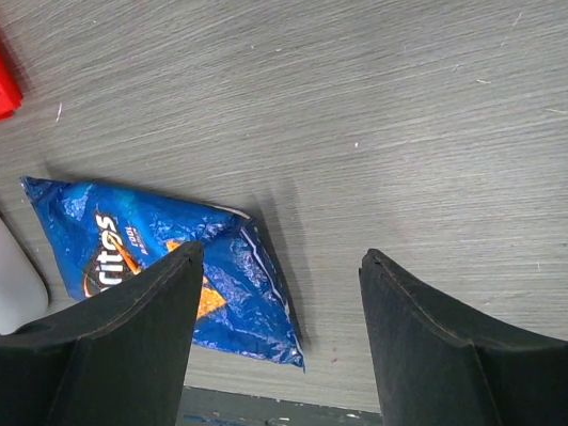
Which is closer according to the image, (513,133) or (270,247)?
(513,133)

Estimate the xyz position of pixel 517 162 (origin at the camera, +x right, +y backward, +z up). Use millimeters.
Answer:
(157, -277, 34)

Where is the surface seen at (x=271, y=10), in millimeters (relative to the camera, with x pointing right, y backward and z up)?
(-9, -295, 145)

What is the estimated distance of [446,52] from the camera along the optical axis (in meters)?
0.264

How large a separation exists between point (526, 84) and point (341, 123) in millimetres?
123

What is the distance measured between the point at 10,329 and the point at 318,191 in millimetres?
443

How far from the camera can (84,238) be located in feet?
1.470

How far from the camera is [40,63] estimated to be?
1.325 ft

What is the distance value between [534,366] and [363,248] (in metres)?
0.312

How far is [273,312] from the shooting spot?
0.387 m

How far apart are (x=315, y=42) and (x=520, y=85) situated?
0.451 ft

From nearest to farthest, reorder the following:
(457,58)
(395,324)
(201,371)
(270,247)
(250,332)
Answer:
(395,324) → (457,58) → (270,247) → (250,332) → (201,371)

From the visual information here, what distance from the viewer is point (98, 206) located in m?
0.429

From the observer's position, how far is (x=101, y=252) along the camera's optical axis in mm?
449

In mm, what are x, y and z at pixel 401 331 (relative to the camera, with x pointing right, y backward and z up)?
(27, -96, -27)

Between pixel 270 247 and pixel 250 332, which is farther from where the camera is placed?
pixel 250 332

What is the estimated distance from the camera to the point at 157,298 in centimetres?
9.9

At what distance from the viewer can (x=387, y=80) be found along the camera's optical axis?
0.286m

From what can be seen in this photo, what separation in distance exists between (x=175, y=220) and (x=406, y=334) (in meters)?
0.324

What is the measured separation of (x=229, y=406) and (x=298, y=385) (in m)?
0.123

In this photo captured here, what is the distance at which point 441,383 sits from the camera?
7.2 cm

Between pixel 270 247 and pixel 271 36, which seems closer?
pixel 271 36

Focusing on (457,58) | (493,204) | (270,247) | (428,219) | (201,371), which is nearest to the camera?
(457,58)
